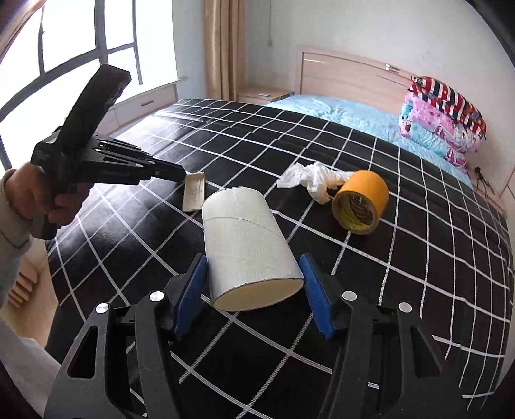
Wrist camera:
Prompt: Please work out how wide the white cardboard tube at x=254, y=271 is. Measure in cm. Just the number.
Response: 5.2

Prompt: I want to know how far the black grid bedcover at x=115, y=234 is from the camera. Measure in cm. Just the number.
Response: 18.0

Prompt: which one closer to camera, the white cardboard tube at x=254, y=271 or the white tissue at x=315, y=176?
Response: white cardboard tube

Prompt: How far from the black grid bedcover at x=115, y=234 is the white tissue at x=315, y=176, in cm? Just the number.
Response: 22.6

